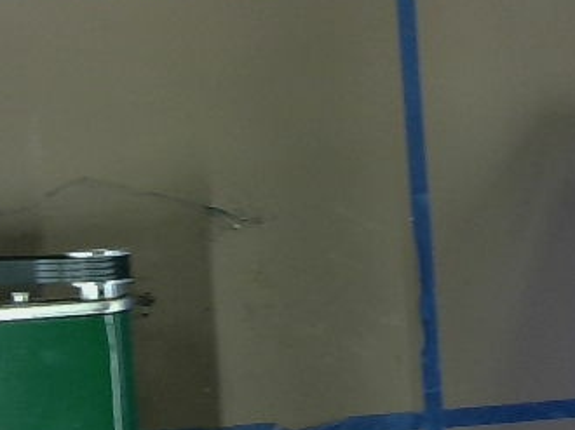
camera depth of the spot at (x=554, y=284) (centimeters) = 43.1
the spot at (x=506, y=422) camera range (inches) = 16.9
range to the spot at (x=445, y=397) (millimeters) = 426
